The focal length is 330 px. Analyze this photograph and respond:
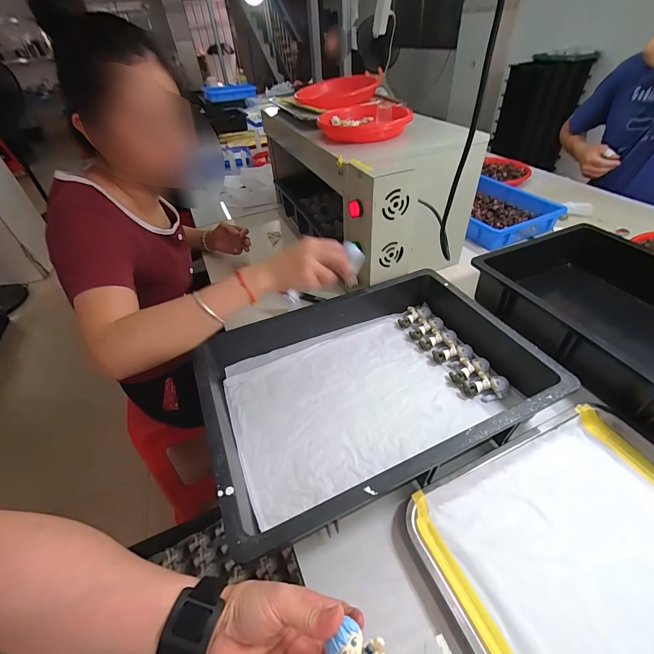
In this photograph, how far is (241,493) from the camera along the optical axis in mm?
420

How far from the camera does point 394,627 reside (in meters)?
0.329

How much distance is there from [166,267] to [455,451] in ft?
2.074

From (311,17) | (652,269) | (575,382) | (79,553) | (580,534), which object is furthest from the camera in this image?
(311,17)

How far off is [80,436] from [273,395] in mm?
1529

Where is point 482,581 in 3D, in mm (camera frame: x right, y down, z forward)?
(166, 272, 348)

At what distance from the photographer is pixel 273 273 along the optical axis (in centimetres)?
45.0

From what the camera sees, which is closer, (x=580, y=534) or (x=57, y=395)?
(x=580, y=534)

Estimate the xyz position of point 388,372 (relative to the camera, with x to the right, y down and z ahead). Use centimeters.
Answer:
(10.4, 7.7, 55.6)

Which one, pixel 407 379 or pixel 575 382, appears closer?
pixel 575 382

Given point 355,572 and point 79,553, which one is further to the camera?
point 355,572

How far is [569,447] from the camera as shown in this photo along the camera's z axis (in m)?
0.441

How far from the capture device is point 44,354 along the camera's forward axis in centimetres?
197.1

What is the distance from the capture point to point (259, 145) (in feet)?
5.665

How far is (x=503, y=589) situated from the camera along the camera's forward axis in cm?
34.2

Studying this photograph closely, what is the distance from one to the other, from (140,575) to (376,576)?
240 mm

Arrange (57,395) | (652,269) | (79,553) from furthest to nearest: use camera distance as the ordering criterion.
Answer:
(57,395) → (652,269) → (79,553)

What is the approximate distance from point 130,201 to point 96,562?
0.578 m

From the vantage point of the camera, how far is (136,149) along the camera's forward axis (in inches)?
22.92

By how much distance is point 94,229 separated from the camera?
541 millimetres

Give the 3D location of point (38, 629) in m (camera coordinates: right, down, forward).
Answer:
(-0.195, 0.204, 0.221)

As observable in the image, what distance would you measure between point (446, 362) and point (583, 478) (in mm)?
229

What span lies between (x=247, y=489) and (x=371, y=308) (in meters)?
0.357
